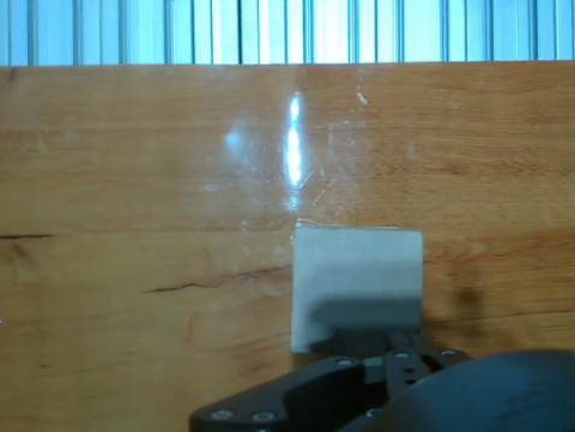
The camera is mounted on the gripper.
(1) From where this photo was taken, how far away is the spot at pixel [338, 216], in inches?
Solution: 21
(2) What's the depth to the spot at pixel [433, 166], in inches?
Solution: 21
(3) Find the real distance, not the image one, between the spot at pixel [98, 395] and the spot at pixel [49, 311]. Measure in inches.
Solution: 4
(4) Guess how far the spot at pixel [49, 311] is from the lens. Measure in inches.
Solution: 22
(5) What is the depth value of the spot at pixel [248, 270], in inches?
Solution: 21
(6) how far away is the spot at pixel [98, 395] from the camera in this shot
Measure in inches.
Solution: 21
(7) Tell me how far into the scene the spot at pixel [70, 411] sits, measured from the camera. Measure in inches.
Solution: 21
